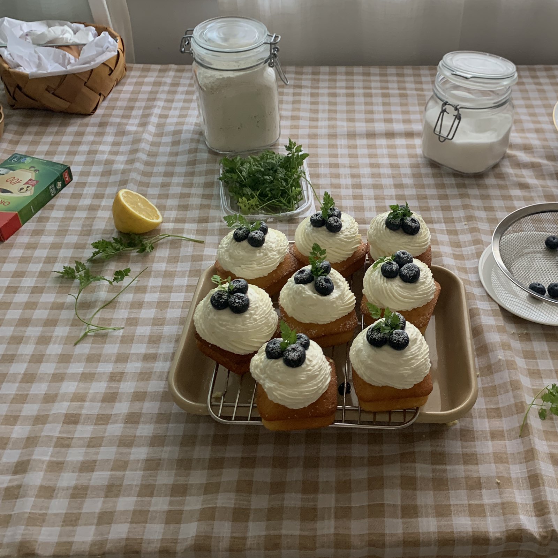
How long is the glass jar of sugar at pixel 236,82, measured along its longest visible side? In millimetres, please.
150 millimetres

Check whether the glass jar of sugar at pixel 236,82 measures more than 200 millimetres from side to side. (Y/N)
N

What's the end-to-end length of the gold rectangular baking tray? In millimetres, please.
270 millimetres

How far apart are the gold rectangular baking tray at pixel 241,389 and the glass jar of sugar at pixel 236,82 in real space, point to point? In millimetres, please.
362 millimetres

Who is nearer to the camera, the glass jar of sugar at pixel 236,82 or the gold rectangular baking tray?
the gold rectangular baking tray

